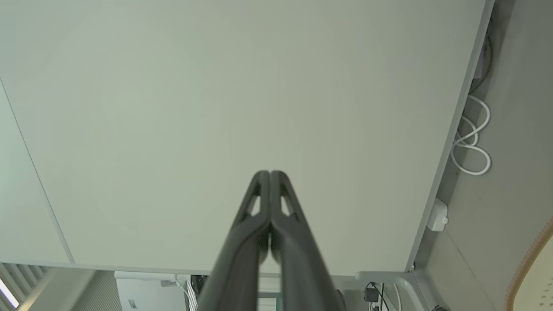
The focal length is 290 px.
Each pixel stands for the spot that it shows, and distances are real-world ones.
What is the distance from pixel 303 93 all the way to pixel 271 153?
18.0 cm

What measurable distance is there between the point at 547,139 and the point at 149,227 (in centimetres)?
103.1

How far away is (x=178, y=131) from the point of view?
73.9 centimetres

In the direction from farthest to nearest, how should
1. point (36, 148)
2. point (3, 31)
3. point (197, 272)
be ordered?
point (197, 272), point (36, 148), point (3, 31)

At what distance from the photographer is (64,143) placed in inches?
29.91

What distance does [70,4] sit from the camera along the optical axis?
23.83 inches

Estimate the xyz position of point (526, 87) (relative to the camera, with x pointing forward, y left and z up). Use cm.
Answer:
(58.3, -52.5, 14.3)

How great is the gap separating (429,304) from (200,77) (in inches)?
39.19

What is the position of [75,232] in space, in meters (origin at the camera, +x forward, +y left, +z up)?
(0.906, 0.669, -0.255)

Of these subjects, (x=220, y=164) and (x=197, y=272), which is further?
(x=197, y=272)

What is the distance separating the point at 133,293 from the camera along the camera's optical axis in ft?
3.656

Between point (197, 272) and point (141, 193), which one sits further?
point (197, 272)

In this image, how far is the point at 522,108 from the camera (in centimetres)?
59.2

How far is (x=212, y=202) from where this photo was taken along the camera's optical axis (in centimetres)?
84.0

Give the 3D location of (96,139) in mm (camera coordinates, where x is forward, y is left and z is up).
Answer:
(753, 488, 43)

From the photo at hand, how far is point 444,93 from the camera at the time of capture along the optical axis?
684mm

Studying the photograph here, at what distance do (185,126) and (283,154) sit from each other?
26.7 cm

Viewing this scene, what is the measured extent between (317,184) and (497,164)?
43.6 cm

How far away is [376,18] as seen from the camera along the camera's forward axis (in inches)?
24.21

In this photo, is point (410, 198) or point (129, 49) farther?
point (410, 198)

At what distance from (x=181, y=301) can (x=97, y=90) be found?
0.881 m

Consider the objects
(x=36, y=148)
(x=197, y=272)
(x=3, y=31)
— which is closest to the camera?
(x=3, y=31)

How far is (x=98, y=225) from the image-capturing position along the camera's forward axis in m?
0.889
